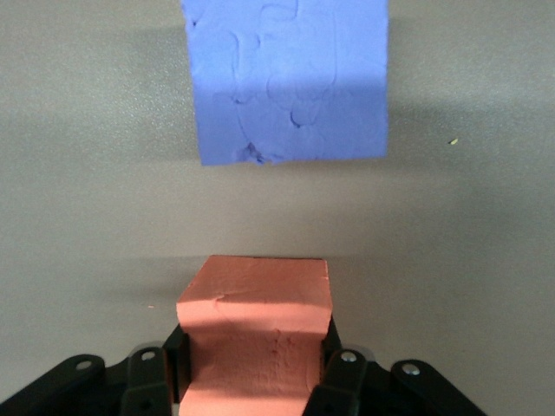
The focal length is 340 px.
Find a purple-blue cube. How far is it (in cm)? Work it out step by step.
Location: (286, 82)
Opposite edges: (192, 82), (387, 82)
Span in pixels = 387 - 192 = 195 px
Actual span ≈ 6.0 cm
Distance = focal length · actual span / span in pixels = 340 · 6.0 / 195 = 10.5 cm
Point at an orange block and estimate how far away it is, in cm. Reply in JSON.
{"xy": [256, 316], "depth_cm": 13.3}
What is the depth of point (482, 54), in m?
0.154
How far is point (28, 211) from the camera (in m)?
0.173
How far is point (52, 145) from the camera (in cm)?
16.4
